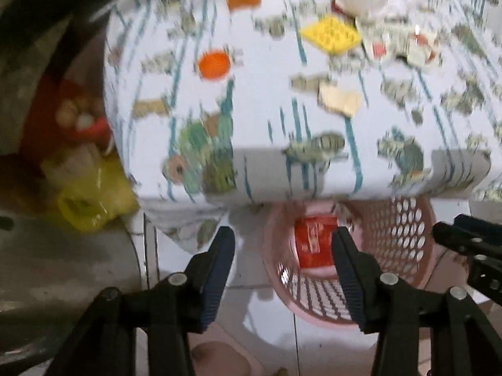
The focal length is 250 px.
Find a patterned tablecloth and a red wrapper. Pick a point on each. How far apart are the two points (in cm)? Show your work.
Patterned tablecloth: at (269, 99), depth ≈ 21.0 cm
Red wrapper: at (315, 239), depth ≈ 46.7 cm
Offset in the image plane ≈ 21.4 cm
Depth offset = 46.7 − 21.0 = 25.7 cm
Distance = √(offset in the image plane² + depth offset²) = √(21.4² + 25.7²) = 33.4 cm
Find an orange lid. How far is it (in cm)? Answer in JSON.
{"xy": [214, 63], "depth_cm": 21.6}
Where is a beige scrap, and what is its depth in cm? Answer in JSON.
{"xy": [338, 98], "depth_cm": 21.2}
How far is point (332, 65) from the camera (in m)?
0.225
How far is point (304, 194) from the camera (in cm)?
20.0
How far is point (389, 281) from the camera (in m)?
0.073
